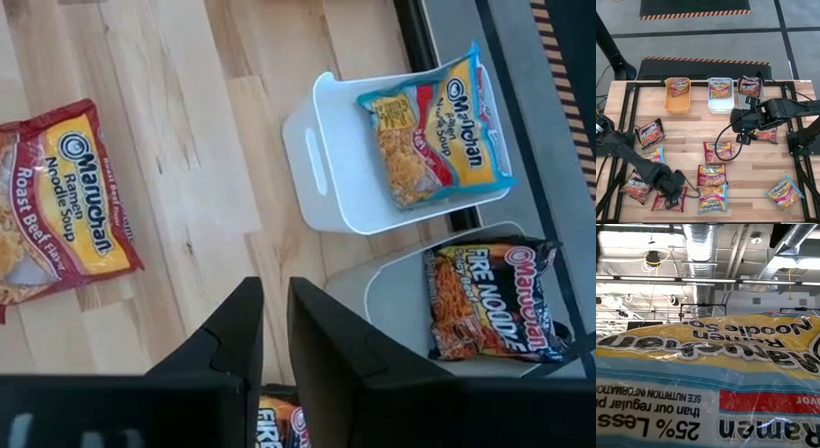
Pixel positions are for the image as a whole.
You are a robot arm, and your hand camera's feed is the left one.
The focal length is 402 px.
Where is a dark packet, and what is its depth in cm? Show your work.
Pixel: (494, 298)
Opposite edges: (492, 236), (502, 358)
Apparent span = sqrt((502 - 492)**2 + (358 - 236)**2) = 122 px
Physical span ~ 11.7 cm
Distance from the camera = focal length * physical span / apparent span = 402 * 11.7 / 122 = 38.6 cm
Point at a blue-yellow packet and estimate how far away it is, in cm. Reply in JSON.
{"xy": [438, 124], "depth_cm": 38.1}
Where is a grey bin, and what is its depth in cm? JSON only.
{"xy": [394, 292], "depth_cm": 42.2}
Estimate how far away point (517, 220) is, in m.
1.615
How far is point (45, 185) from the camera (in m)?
0.298
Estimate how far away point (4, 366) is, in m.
0.309
